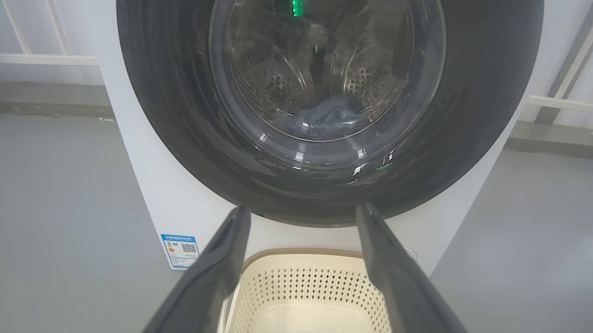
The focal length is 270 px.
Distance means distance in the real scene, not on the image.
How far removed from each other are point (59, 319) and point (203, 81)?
516mm

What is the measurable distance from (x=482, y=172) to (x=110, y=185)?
910mm

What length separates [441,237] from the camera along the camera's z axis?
0.49 m

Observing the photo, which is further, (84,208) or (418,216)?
(84,208)

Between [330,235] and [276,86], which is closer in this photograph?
[276,86]

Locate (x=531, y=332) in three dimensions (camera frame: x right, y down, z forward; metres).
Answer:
(0.456, 0.325, 0.475)

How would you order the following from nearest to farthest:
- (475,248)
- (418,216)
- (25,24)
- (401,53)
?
(401,53) → (418,216) → (475,248) → (25,24)

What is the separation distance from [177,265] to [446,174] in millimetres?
519

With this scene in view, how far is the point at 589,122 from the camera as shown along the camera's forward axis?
1099 millimetres

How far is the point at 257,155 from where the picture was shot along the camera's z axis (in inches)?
15.43

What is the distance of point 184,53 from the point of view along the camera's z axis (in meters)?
0.33

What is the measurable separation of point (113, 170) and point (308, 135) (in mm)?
711

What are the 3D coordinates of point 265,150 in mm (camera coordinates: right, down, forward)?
(-44, -24, 397)

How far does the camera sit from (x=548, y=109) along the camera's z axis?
1098mm

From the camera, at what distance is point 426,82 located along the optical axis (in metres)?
0.33

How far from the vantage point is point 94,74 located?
107.3 cm

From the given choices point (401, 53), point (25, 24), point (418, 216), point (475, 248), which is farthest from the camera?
point (25, 24)

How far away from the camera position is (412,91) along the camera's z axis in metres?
0.35

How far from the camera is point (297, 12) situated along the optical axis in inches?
12.38

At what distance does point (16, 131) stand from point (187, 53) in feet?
3.46

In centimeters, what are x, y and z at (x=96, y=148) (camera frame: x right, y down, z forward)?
(-66.0, -6.0, 90.2)

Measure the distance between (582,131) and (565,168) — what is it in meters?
0.33

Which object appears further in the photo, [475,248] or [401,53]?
[475,248]
